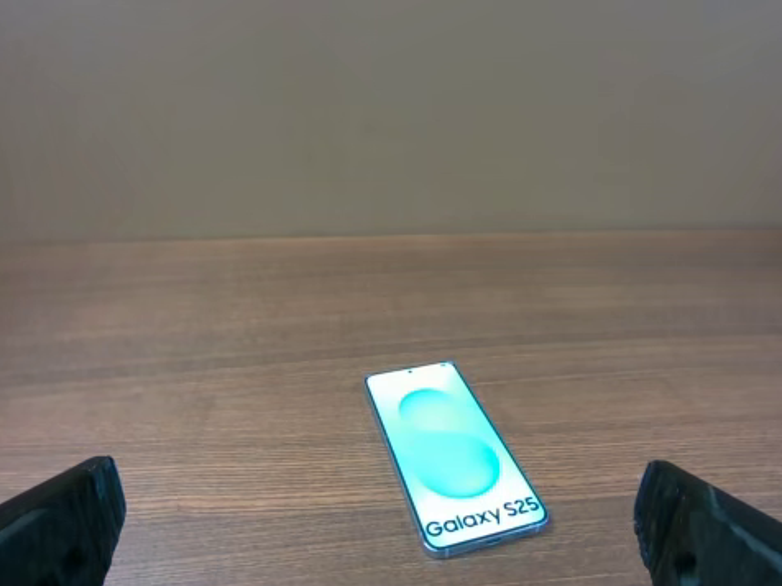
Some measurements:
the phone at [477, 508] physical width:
0.067 metres.
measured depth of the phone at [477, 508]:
0.285 metres.
